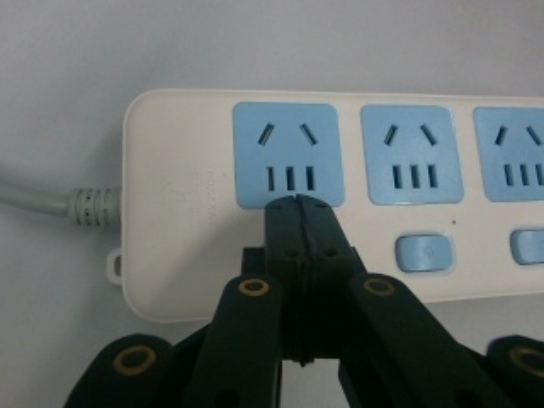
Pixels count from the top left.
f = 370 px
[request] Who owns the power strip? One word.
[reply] Unknown
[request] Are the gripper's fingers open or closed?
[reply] Closed together
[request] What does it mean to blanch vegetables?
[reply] Boil briefly, then chill
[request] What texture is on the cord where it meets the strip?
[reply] Ridged, with small slots
[request] What's the z-distance of the white power strip at pixel (174, 211) from the camera? Roughly is fine.
[reply] around 109 millimeters
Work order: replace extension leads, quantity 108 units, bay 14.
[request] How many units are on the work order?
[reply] 108 units
